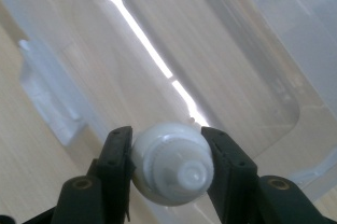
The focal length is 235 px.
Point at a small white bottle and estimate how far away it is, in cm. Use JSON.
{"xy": [173, 170], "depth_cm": 7.6}
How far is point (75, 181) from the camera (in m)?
0.072
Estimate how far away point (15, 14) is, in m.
0.245
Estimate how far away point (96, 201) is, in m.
0.063
